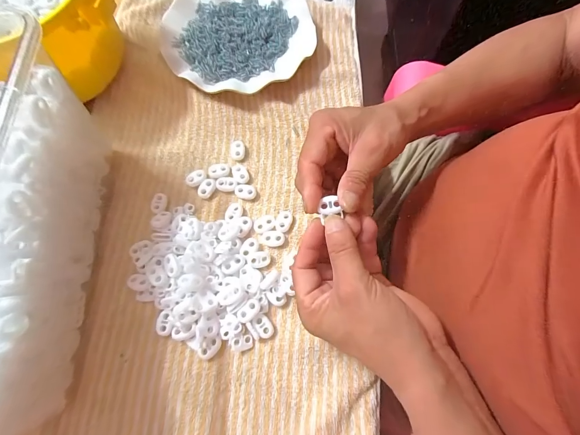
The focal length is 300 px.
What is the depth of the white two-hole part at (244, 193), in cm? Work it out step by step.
Endpoints: (234, 192), (257, 192)
Physical span ≈ 2.4 cm
Span in pixels = 257 - 234 = 23 px
Depth = focal length · physical span / span in pixels = 300 · 2.4 / 23 = 31.3 cm
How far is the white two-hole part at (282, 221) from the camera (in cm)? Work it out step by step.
Endpoints: (284, 211), (284, 232)
Physical span ≈ 2.2 cm
Span in pixels = 232 - 211 = 21 px
Depth = focal length · physical span / span in pixels = 300 · 2.2 / 21 = 31.4 cm
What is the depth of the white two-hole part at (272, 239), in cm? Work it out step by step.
Endpoints: (259, 238), (285, 238)
Physical span ≈ 2.5 cm
Span in pixels = 285 - 259 = 26 px
Depth = focal length · physical span / span in pixels = 300 · 2.5 / 26 = 28.8 cm
